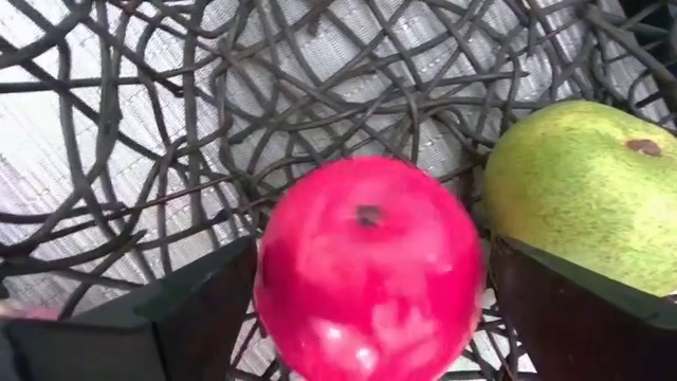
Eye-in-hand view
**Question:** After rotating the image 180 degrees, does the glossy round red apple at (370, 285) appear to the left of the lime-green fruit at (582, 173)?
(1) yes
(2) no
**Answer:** (2)

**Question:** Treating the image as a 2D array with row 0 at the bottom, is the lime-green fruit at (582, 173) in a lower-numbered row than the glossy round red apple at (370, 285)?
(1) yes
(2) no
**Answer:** (2)

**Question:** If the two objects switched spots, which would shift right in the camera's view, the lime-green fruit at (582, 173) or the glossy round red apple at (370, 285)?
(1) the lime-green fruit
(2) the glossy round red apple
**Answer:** (2)

